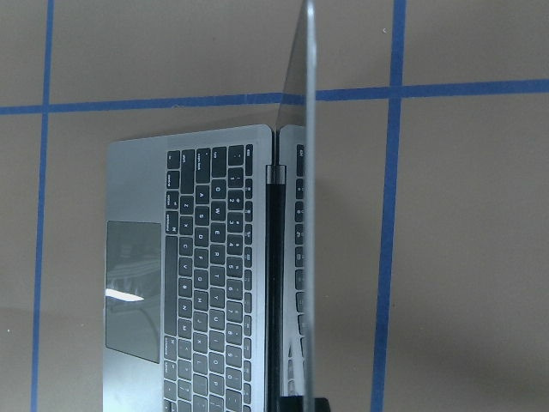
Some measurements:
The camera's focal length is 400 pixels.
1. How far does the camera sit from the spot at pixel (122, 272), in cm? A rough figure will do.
Approximately 42 cm
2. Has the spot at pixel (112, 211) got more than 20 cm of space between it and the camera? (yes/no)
Yes
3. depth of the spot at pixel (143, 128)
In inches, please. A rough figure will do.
Approximately 17 in
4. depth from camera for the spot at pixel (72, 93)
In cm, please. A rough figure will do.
Approximately 46 cm
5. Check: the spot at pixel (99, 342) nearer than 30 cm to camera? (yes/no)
No
